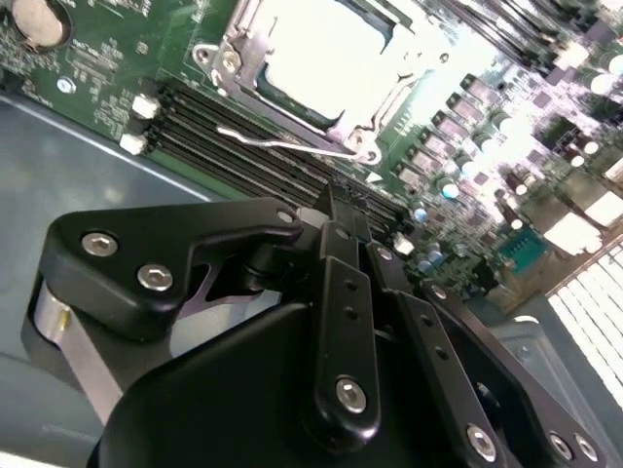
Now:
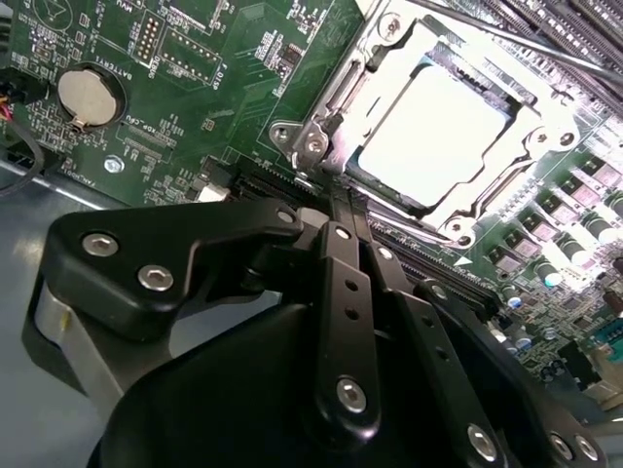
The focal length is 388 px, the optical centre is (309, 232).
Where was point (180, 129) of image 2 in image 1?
[118, 52]
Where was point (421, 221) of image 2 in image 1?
[329, 135]
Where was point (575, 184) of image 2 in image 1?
[455, 99]
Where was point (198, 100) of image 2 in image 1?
[131, 26]
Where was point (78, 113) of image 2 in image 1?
[31, 35]
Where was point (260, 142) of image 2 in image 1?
[186, 64]
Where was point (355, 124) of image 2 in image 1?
[259, 42]
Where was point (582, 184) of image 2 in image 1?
[461, 99]
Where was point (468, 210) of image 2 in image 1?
[369, 126]
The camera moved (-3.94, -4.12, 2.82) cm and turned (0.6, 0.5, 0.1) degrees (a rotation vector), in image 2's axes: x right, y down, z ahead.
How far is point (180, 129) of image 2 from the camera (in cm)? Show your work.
In image 1: (118, 52)
Lens distortion: small
Without the rotation = (118, 52) rotated by (-0.6, -0.5, -0.1) degrees = (114, 56)
Shift in y = 56 − 129 = -73 px
Pixels from centre = 56 − 232 = -176 px
Depth = (focal length × move down − pixels from centre × move ahead) / shift = (388 × (-4.12) − (-176) × 2.82) / (-73) = (-1598.56 − (-496.32)) / (-73) = -1102.24 / (-73) = 15.1 cm
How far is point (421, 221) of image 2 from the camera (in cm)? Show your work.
In image 1: (329, 135)
Lens distortion: small
Without the rotation = (329, 135) rotated by (-0.6, -0.5, -0.1) degrees = (325, 139)
Shift in x = 325 − 421 = -96 px
Pixels from centre = 325 − 309 = 16 px
Depth = (focal length × move right − pixels from centre × move ahead) / shift = (388 × (-3.94) − 16 × 2.82) / (-96) = (-1528.72 − 45.12) / (-96) = -1573.84 / (-96) = 16.4 cm
